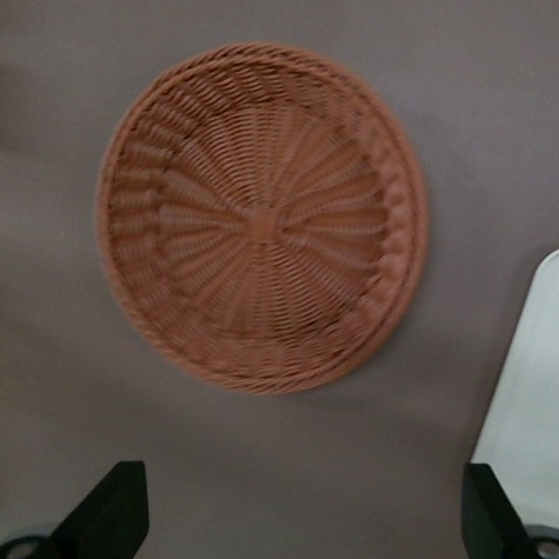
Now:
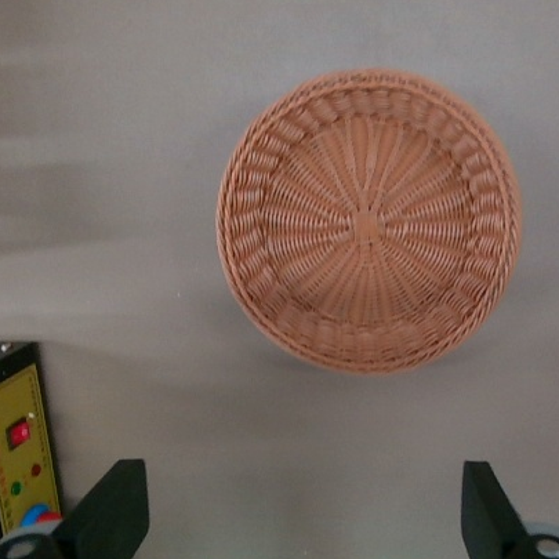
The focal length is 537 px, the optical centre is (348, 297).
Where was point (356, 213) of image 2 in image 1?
[257, 206]
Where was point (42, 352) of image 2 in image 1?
out of view
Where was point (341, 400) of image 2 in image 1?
[191, 405]
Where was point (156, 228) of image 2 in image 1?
[60, 157]
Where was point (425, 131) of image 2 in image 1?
[357, 143]
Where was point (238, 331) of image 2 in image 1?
[108, 293]
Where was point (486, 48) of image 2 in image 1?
[452, 74]
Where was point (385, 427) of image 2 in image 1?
[229, 451]
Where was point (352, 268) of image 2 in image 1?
[239, 265]
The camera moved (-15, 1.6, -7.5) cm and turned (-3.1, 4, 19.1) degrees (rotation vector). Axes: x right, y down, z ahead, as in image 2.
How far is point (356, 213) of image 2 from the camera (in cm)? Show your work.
In image 1: (257, 206)
Lens distortion: small
With the camera's turn undone = (257, 206) rotated by (3.1, -4, -19.1) degrees = (187, 217)
Parallax in x = 187 − 356 = -169 px
Pixels from centre = 187 − 348 = -161 px
Depth = (focal length × move right − pixels from centre × move ahead) / parallax = (537 × (-15) − (-161) × (-7.5)) / (-169) = (-8055 − 1207.5) / (-169) = -9262.5 / (-169) = 54.8 cm
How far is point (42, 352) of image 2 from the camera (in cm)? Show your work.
In image 1: out of view, so can't triangulate
Depth ≈ 61.8 cm
